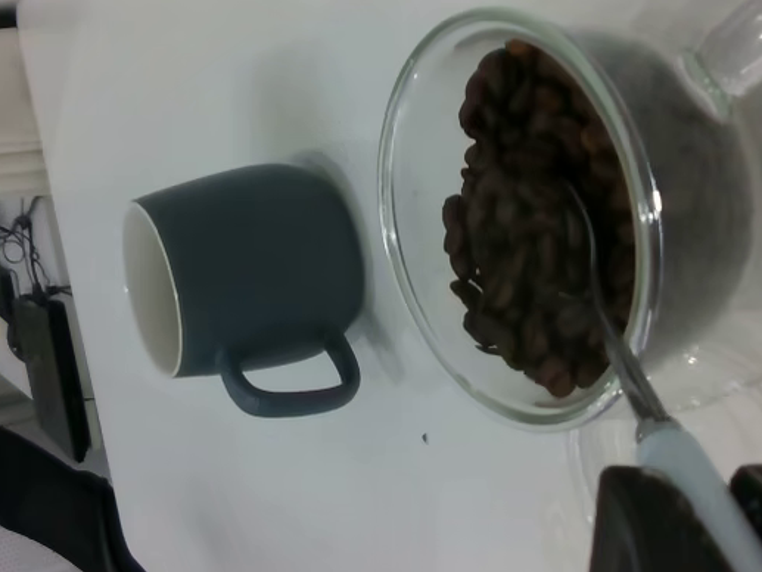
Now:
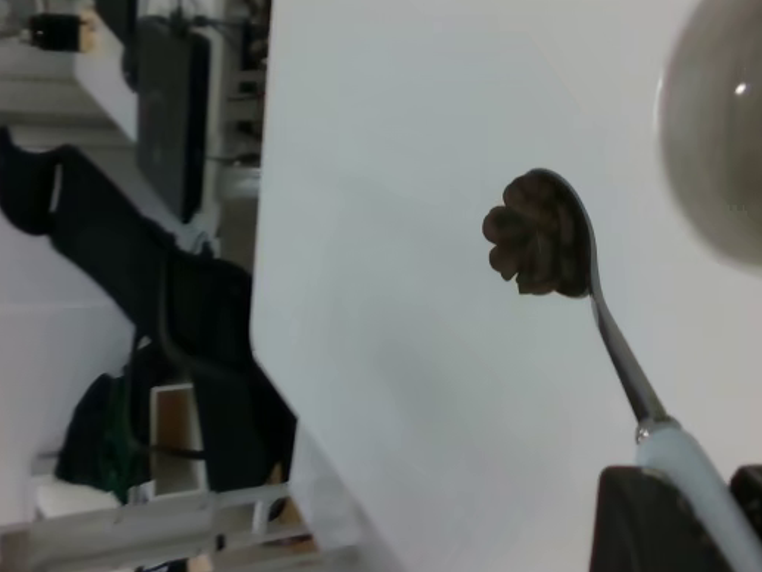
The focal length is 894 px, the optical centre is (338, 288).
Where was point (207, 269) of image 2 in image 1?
hidden
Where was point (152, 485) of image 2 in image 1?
out of view
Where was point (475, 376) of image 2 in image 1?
[224, 506]
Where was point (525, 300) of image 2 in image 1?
[224, 438]
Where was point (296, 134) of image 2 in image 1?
[102, 364]
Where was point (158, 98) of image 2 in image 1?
[38, 362]
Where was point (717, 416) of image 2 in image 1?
[304, 476]
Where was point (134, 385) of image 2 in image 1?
out of view
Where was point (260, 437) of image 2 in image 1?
out of view
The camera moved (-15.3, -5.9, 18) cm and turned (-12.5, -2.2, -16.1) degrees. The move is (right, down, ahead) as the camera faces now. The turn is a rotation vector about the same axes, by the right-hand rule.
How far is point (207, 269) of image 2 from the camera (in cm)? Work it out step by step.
Match in image 1: hidden, so can't triangulate
Depth ≈ 211.7 cm
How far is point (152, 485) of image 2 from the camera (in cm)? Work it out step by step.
Match in image 1: out of view, so can't triangulate
Depth ≈ 290.3 cm
